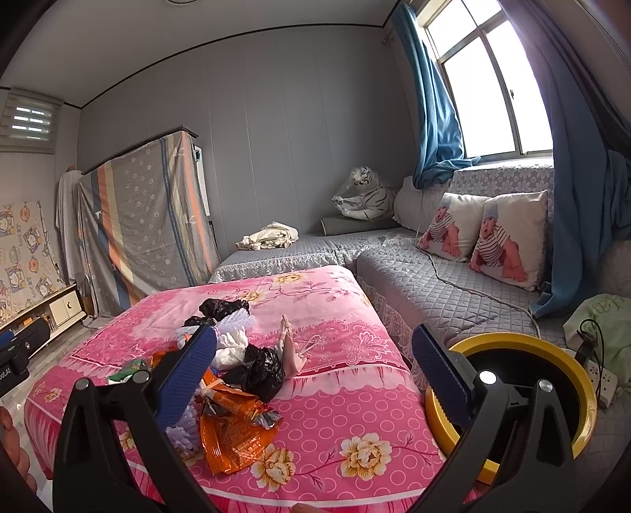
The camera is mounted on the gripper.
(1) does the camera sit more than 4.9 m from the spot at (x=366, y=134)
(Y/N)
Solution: N.
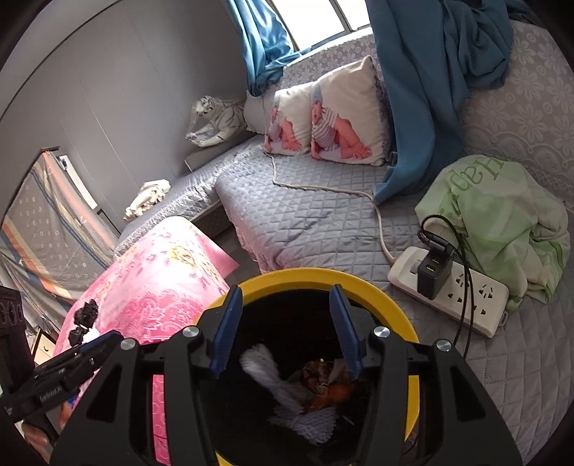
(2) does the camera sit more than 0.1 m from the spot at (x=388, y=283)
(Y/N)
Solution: Y.
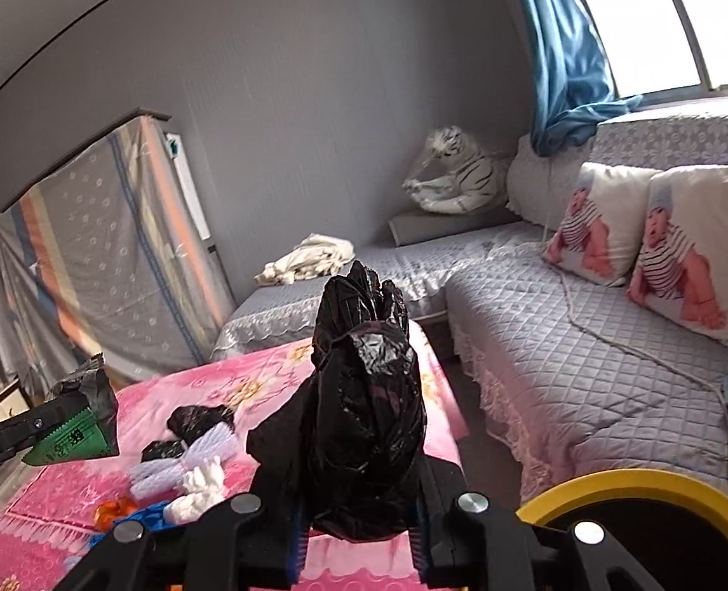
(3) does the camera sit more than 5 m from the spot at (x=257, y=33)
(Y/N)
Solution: N.
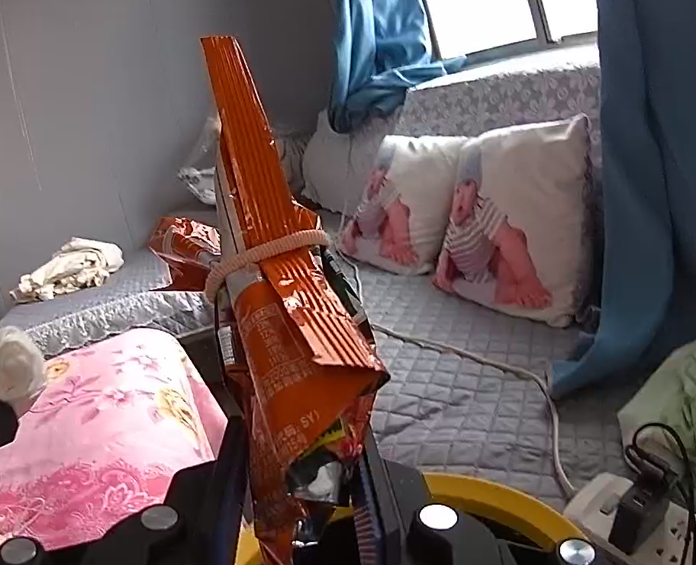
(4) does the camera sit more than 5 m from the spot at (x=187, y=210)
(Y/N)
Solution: N.
